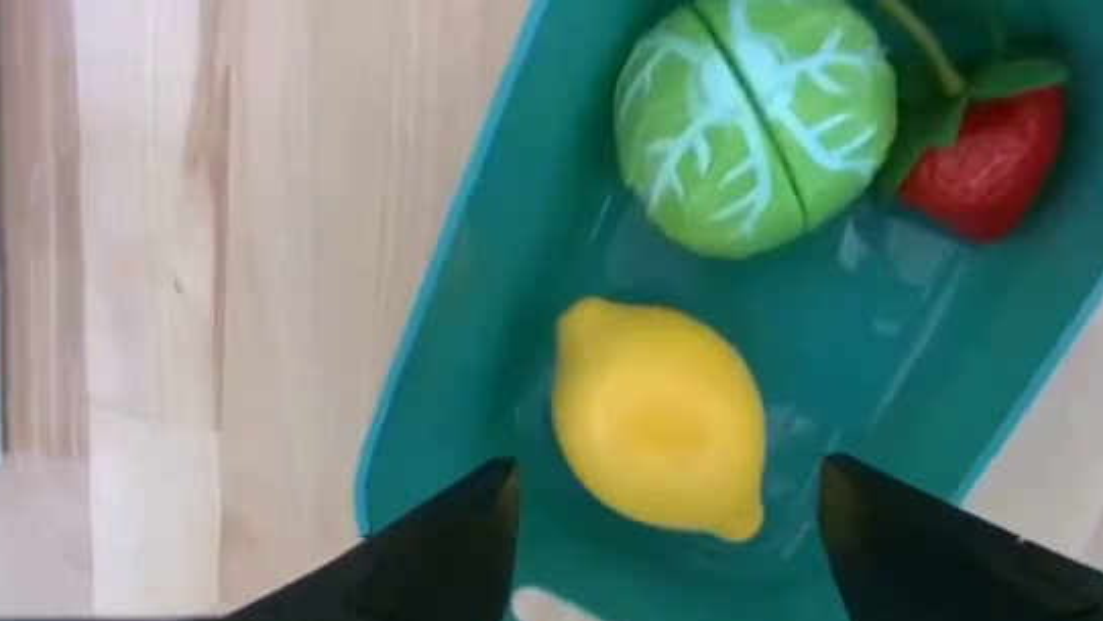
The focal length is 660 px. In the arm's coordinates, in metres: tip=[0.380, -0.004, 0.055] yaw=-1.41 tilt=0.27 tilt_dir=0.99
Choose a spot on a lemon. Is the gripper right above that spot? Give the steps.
Lemon: pixel (660, 426)
Spot straight below the gripper: (675, 459)
Offset right in the picture ~ -0.003 m
Offset up in the picture ~ 0.007 m
Picture right, in the arm's axes = (cos(yaw), sin(yaw)) = (cos(-1.41), sin(-1.41)) = (0.160, -0.987)
Picture up, in the arm's axes = (-sin(yaw), cos(yaw)) = (0.987, 0.160)
Move = offset right * picture right + offset up * picture up = -0.003 * (0.160, -0.987) + 0.007 * (0.987, 0.160) = (0.006, 0.004) m
Target = tip + move = (0.380, -0.004) + (0.006, 0.004) = (0.386, 0.000) m
Length of the move = sqrt(0.006**2 + 0.004**2) = 0.007 m
Lined up (within 0.02 m)? 0.007 < 0.02, so yes
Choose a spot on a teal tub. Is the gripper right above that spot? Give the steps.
Teal tub: pixel (460, 410)
Spot straight below the gripper: (675, 459)
Offset right in the picture ~ -0.048 m
Offset up in the picture ~ 0.004 m
Picture right, in the arm's axes = (cos(yaw), sin(yaw)) = (cos(-1.41), sin(-1.41)) = (0.160, -0.987)
Picture up, in the arm's axes = (-sin(yaw), cos(yaw)) = (0.987, 0.160)
Move = offset right * picture right + offset up * picture up = -0.048 * (0.160, -0.987) + 0.004 * (0.987, 0.160) = (-0.004, 0.048) m
Target = tip + move = (0.380, -0.004) + (-0.004, 0.048) = (0.376, 0.044) m
Length of the move = sqrt((-0.004)**2 + 0.048**2) = 0.048 m
Lined up (within 0.02 m)? 0.048 >= 0.02, so no
